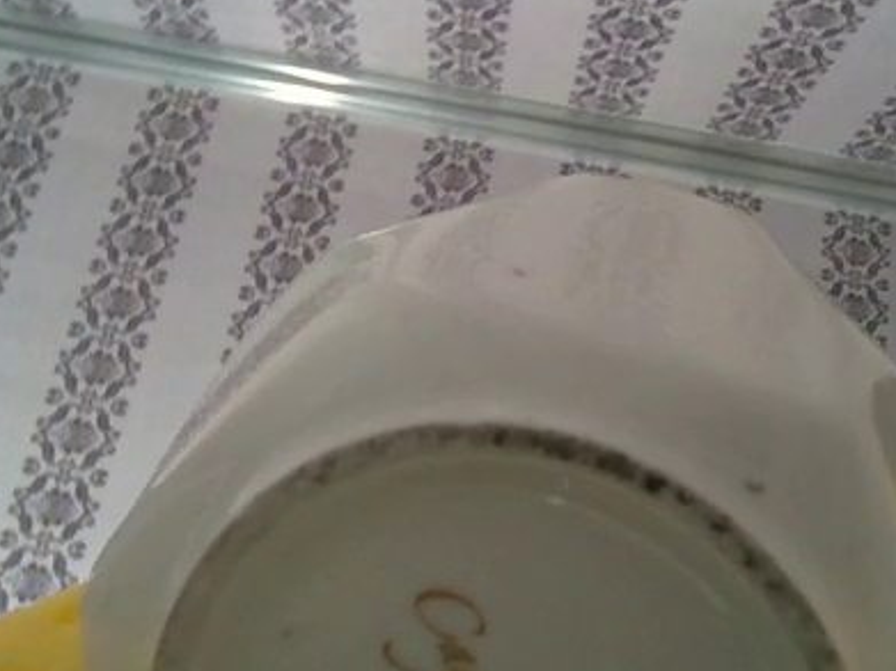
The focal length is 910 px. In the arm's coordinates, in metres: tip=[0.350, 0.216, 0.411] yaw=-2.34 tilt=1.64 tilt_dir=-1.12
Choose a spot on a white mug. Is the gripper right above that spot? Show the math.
White mug: at (555, 514)
Going straight down, the gripper lands: right of the picture
Error right in the picture ≈ 0.021 m, after correcting for the viewing angle (in raw pixels, the point is left of the landing spot)
Error up in the picture ≈ -0.029 m
Picture right, in the arm's axes = (cos(yaw), sin(yaw)) = (cos(-2.34), sin(-2.34)) = (-0.696, -0.718)
Picture up, in the arm's axes = (-sin(yaw), cos(yaw)) = (0.718, -0.696)
Move = error right · picture right + error up · picture up = 0.021 · (-0.696, -0.718) + (-0.029) · (0.718, -0.696) = (-0.035, 0.005) m
Target = tip + move = (0.350, 0.216) + (-0.035, 0.005) = (0.315, 0.221) m
Length of the move = √((-0.035)² + 0.005²) = 0.035 m
Lined up (within 0.02 m)? 0.035 ≥ 0.02, so no
